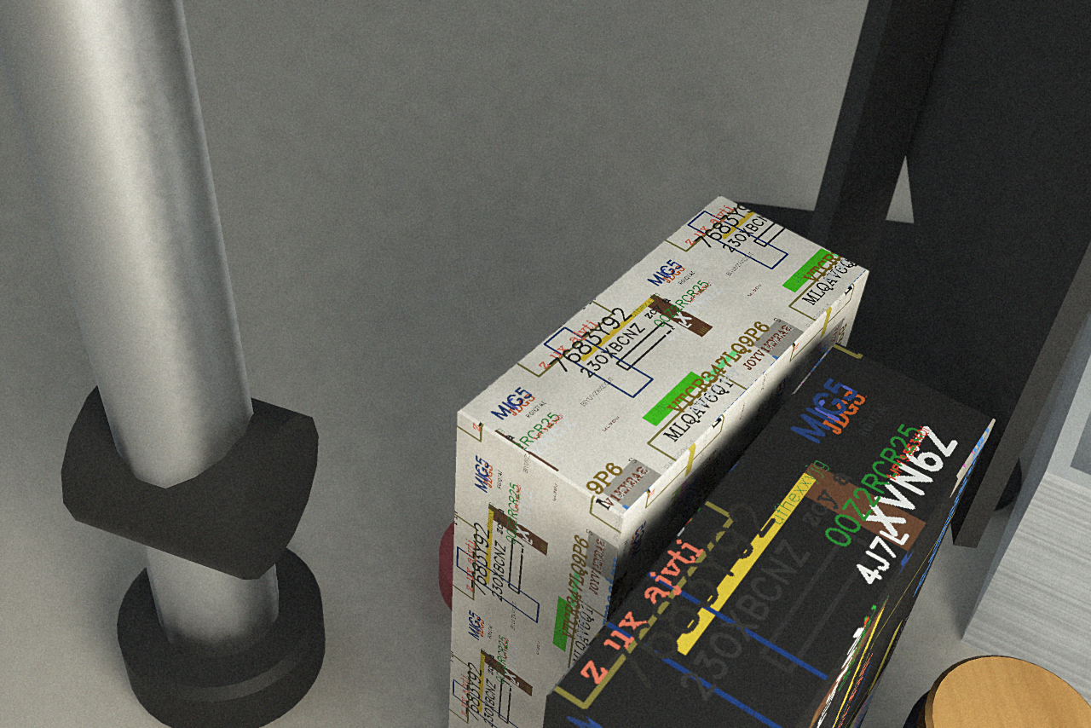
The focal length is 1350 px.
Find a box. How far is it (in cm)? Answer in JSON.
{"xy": [622, 443], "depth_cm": 40.7}
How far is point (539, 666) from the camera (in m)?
0.467
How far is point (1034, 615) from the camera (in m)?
0.584
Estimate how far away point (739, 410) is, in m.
0.428
